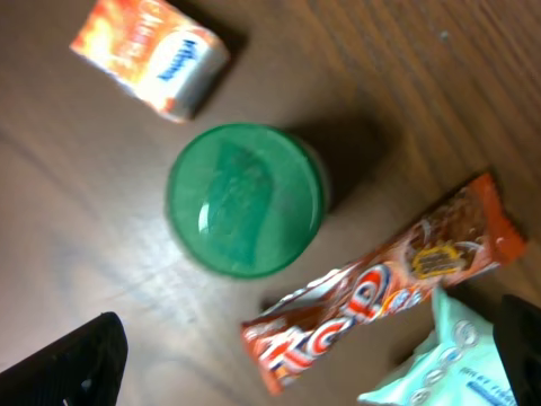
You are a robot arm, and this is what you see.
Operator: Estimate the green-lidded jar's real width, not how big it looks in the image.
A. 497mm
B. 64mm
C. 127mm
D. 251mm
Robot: B
